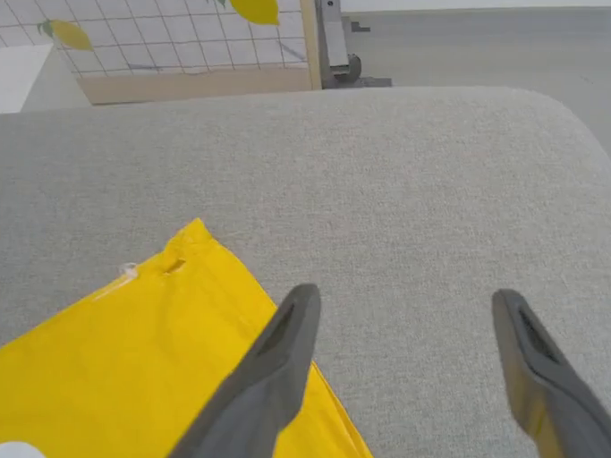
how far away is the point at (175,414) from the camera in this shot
Approx. 255 mm.
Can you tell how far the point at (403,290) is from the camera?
Approx. 289 mm.
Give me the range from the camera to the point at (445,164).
Approx. 356 mm.
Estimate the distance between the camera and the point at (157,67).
Approx. 953 mm.
